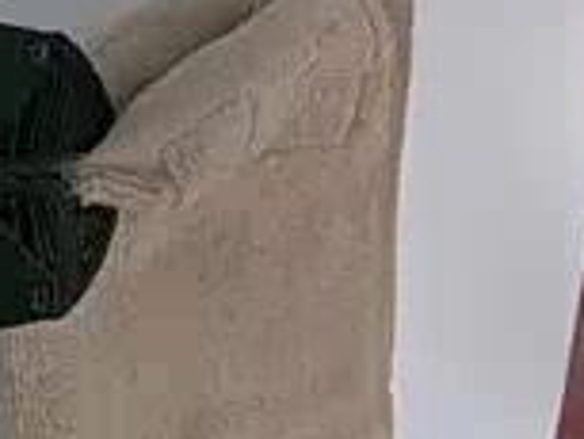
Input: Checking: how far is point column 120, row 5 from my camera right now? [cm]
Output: About 24.4 cm.
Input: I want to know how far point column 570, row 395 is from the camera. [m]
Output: Depth: 2.823 m.
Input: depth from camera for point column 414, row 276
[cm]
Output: Around 38.0 cm.
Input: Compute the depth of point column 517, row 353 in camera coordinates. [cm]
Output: Point column 517, row 353 sits about 47.3 cm away.
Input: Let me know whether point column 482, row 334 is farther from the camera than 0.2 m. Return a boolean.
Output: true
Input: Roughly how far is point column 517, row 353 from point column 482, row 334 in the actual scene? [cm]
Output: It comes to 4.6 cm.
